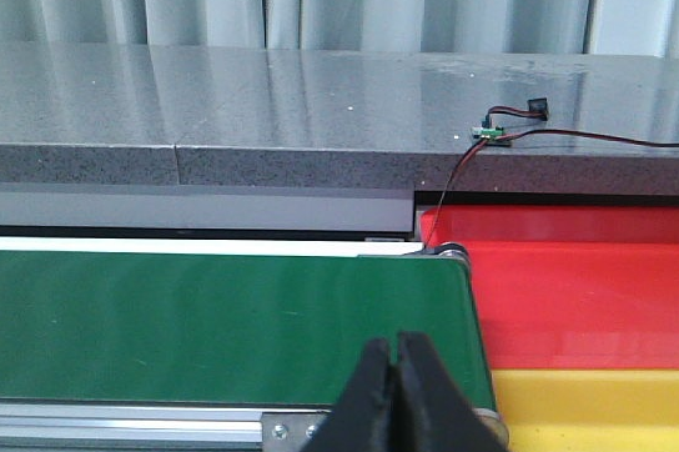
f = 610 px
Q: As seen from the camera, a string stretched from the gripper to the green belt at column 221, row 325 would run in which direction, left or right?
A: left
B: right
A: A
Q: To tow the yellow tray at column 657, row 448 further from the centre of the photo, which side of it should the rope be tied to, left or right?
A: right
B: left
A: A
